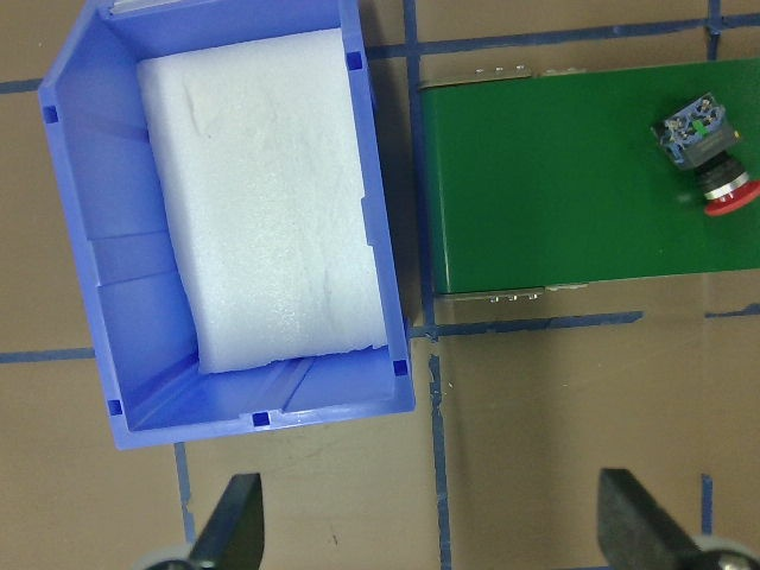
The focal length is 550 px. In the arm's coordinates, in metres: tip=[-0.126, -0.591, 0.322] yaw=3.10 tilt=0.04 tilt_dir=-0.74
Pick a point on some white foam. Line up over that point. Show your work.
White foam: at (252, 127)
Spot straight below the gripper: (411, 319)
Gap right in the image ≈ -0.125 m
Gap up in the image ≈ 0.162 m
Image right, in the arm's axes = (cos(yaw), sin(yaw)) = (cos(3.10), sin(3.10)) = (-0.999, 0.042)
Image up, in the arm's axes = (-sin(yaw), cos(yaw)) = (-0.042, -0.999)
Move = gap right * image right + gap up * image up = -0.125 * (-0.999, 0.042) + 0.162 * (-0.042, -0.999) = (0.118, -0.167) m
New position = tip + move = (-0.126, -0.591) + (0.118, -0.167) = (-0.008, -0.758) m
Length of the move = sqrt(0.118^2 + (-0.167)^2) = 0.204 m
Already lined up (within 0.02 m)? 0.204 >= 0.02, so no
